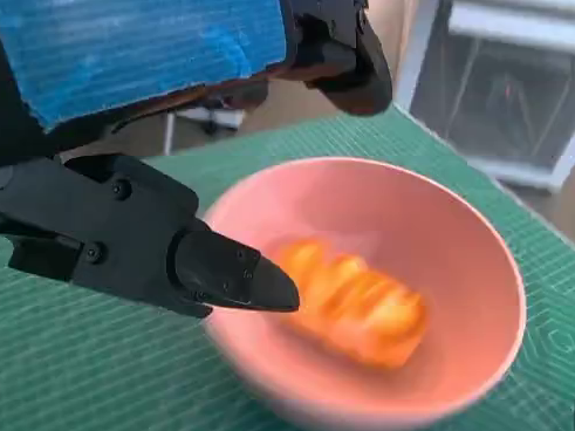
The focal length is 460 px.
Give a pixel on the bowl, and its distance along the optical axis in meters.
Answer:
[488, 254], 0.294 meters

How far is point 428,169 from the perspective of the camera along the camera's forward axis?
1.656 ft

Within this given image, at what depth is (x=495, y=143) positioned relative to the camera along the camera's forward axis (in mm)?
1233

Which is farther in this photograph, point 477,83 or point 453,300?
point 477,83

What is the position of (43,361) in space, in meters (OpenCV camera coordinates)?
(-0.167, 0.100, 0.320)

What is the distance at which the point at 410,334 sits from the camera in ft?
0.941

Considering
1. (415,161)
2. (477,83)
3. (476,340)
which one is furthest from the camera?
(477,83)

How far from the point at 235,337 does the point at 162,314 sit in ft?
0.439

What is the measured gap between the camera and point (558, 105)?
3.697 feet

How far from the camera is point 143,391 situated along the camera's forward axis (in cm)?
31.1

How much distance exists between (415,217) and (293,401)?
174 mm

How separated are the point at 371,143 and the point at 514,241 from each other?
0.190 metres

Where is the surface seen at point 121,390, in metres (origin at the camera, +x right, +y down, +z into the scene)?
(-0.110, 0.116, 0.310)

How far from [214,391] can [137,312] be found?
89 millimetres

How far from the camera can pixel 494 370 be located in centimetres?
23.0

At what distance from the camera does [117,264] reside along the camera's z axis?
8.7 cm

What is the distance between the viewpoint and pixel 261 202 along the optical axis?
1.068ft

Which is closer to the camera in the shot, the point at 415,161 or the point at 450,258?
the point at 450,258

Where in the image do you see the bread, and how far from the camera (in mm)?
(353, 302), 292 mm
